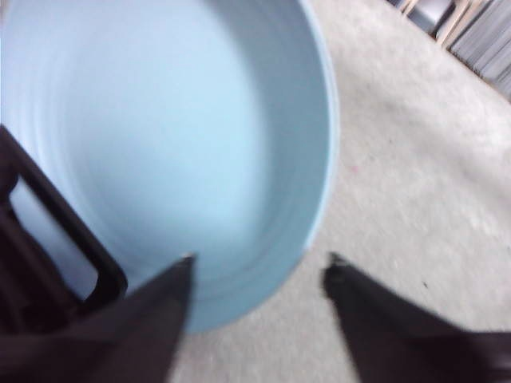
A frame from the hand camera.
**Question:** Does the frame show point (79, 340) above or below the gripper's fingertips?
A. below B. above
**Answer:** A

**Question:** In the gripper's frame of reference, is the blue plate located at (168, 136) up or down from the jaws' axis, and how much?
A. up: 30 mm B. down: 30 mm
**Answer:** A

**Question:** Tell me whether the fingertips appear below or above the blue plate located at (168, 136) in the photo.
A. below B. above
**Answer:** A

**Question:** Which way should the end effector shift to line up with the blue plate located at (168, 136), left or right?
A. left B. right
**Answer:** A

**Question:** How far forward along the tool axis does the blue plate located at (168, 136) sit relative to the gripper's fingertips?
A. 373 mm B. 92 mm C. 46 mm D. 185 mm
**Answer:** B

